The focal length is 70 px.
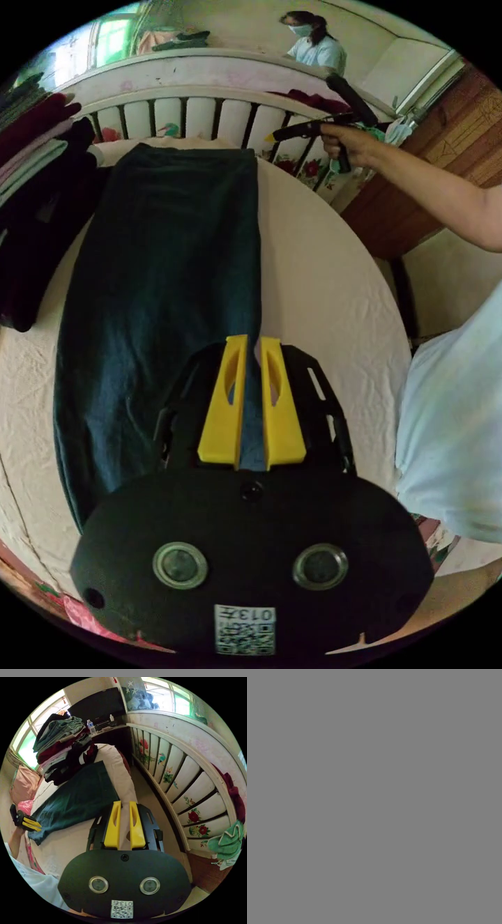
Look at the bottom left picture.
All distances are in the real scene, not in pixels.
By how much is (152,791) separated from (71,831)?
4.084ft

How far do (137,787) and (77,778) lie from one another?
107.9cm

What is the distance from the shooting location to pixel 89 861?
0.04 metres

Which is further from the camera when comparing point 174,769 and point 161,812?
point 161,812

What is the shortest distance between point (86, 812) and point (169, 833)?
3.758 ft

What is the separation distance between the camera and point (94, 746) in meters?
0.45

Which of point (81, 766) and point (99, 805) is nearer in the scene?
point (99, 805)

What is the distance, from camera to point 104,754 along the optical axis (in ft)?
1.48

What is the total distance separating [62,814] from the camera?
0.28m

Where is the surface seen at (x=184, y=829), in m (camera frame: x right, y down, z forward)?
(0.644, 0.278, 0.558)

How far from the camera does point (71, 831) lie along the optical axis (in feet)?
0.86

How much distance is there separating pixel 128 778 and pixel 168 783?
55.5 centimetres

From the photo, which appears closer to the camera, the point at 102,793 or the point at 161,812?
the point at 102,793

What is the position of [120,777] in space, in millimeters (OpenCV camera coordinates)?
(-11, -116, 322)

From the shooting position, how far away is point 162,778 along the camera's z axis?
69.6 centimetres

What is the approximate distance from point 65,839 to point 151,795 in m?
1.25

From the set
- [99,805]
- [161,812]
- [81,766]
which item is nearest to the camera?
[99,805]

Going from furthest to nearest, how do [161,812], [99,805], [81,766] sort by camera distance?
[161,812] → [81,766] → [99,805]

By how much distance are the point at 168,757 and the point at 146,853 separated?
0.71 metres

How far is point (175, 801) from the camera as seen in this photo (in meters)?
0.63

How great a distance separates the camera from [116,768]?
1.164 ft

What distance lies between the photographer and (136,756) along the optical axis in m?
1.14

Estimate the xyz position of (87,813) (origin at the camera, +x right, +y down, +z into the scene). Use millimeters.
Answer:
(-144, 47, 273)
